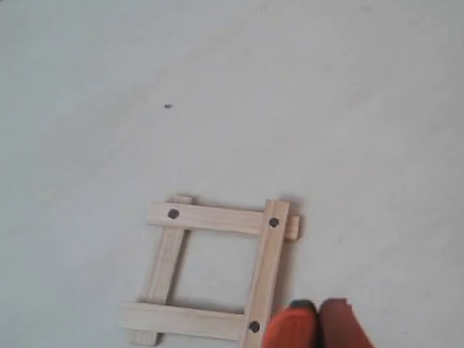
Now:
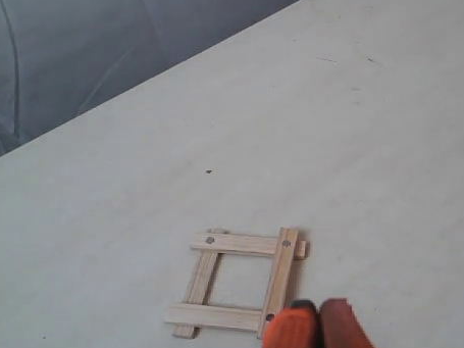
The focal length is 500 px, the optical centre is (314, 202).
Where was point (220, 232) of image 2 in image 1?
[187, 200]
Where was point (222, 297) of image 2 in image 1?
[192, 291]
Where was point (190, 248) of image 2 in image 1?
[146, 224]
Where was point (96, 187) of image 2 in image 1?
[14, 126]
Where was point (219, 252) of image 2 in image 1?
[186, 229]
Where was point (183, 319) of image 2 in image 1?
[142, 325]
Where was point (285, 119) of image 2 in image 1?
[267, 33]
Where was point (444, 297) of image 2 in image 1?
out of view
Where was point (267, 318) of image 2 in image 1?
[250, 327]
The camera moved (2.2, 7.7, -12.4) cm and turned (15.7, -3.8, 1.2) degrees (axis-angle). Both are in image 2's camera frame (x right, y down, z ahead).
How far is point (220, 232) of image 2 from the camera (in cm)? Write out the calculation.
In image 1: (187, 200)
Lens distortion: small
Corrected for the turn = (187, 200) rotated by (-15.7, 3.8, -1.2) degrees = (219, 342)
Parallax in y = 342 - 232 = 110 px
Pixels from centre = 342 - 202 = 140 px
Depth = (focal length * move down - pixels from centre * move ahead) / parallax = (500 * 7.7 - 140 * (-12.4)) / 110 = (3850 - (-1736)) / 110 = 5586 / 110 = 50.8 cm
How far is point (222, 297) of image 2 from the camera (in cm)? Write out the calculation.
In image 1: (192, 291)
Lens distortion: small
Corrected for the turn = (192, 291) rotated by (-15.7, 3.8, -1.2) degrees = (221, 444)
Parallax in y = 444 - 297 = 147 px
Pixels from centre = 444 - 202 = 242 px
Depth = (focal length * move down - pixels from centre * move ahead) / parallax = (500 * 7.7 - 242 * (-12.4)) / 147 = (3850 - (-3000.8)) / 147 = 6850.8 / 147 = 46.6 cm
